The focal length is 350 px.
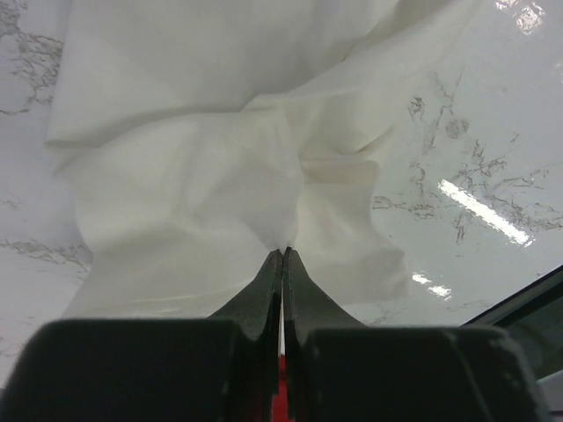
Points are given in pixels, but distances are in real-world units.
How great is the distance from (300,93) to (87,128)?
4.95 inches

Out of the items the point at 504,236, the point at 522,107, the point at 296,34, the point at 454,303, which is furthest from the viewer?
the point at 454,303

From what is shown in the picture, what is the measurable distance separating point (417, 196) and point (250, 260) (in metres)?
0.122

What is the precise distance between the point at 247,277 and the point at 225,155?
94mm

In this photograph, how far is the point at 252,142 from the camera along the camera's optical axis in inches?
7.64

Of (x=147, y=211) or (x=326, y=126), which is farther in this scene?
(x=147, y=211)

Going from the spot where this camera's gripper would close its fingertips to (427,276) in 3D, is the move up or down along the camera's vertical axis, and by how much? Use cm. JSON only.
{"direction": "down", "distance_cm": 3.4}

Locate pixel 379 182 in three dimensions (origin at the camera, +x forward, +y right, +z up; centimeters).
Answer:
(22.4, 6.0, 1.9)

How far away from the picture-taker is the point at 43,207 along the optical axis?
0.234m

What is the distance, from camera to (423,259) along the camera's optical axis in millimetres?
271

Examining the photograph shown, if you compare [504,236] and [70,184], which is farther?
[504,236]

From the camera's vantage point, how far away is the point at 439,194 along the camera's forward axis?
23.1 cm

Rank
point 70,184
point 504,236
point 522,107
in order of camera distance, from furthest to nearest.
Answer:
point 504,236
point 70,184
point 522,107

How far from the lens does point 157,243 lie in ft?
0.768

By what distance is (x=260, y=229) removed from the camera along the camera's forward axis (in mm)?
224

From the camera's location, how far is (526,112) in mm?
195

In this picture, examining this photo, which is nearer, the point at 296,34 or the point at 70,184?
the point at 296,34

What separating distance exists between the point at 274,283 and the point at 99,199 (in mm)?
160

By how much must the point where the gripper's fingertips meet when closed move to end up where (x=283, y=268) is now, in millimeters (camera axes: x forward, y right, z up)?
(-28, 1, -1)

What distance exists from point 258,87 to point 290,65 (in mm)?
21

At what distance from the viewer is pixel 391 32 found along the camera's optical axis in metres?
0.160

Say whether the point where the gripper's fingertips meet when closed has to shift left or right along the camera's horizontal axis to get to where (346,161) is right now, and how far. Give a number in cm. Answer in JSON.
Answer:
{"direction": "right", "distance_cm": 3.5}

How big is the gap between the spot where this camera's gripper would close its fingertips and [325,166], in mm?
71

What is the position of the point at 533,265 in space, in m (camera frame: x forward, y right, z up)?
(0.276, 0.200, -0.043)

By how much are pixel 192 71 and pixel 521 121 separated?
0.189 metres

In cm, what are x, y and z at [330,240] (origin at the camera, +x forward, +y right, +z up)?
(21.0, 2.6, -1.7)

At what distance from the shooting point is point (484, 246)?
10.32 inches
